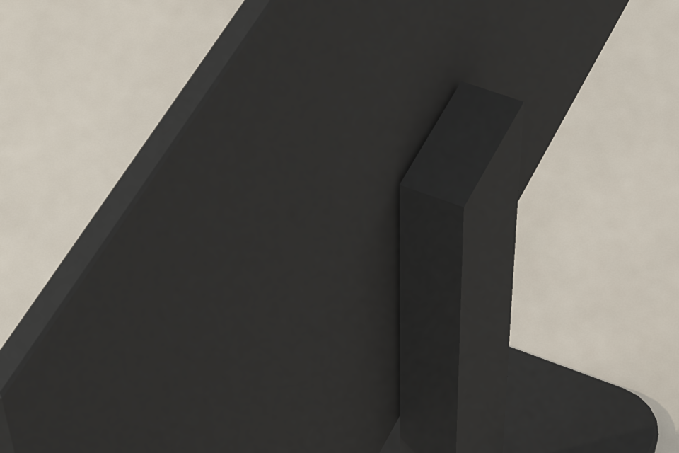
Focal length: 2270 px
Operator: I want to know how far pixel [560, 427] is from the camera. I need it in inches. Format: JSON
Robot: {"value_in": 41.9}
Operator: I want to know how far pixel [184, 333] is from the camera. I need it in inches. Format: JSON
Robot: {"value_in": 25.9}
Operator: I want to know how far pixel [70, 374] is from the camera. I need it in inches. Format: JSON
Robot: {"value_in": 23.1}
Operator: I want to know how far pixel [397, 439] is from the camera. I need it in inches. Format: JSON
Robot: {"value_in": 41.8}
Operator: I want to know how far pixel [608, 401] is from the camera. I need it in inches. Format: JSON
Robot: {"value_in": 42.3}
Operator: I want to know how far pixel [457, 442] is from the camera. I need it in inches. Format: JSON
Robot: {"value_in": 36.1}
